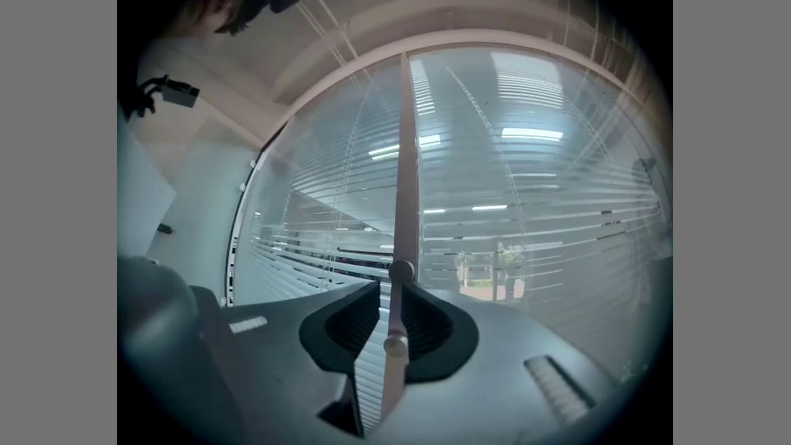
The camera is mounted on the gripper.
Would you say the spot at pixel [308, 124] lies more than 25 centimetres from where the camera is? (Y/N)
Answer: Y
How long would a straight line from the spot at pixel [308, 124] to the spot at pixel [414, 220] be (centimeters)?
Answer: It comes to 83.1 centimetres.
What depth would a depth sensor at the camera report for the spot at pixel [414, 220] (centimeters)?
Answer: The depth is 16.2 centimetres.
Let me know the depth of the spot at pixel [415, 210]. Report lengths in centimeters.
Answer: Its depth is about 16.4 centimetres.
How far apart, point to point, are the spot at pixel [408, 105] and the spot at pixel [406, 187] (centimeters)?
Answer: I'd say 21.3 centimetres.
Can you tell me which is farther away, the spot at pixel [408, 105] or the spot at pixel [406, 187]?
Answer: The spot at pixel [408, 105] lies farther out.
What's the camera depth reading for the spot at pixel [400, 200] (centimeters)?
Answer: I'd estimate 17.6 centimetres.
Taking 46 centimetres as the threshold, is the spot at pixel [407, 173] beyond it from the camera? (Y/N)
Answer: N
